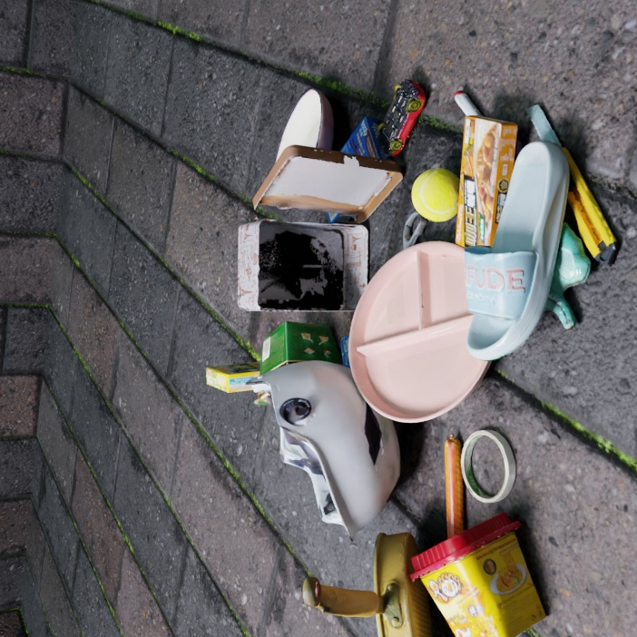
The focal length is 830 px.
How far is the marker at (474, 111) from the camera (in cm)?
99.6
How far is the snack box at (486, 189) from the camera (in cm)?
96.9
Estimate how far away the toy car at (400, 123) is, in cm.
112.2
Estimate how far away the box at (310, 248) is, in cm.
116.8
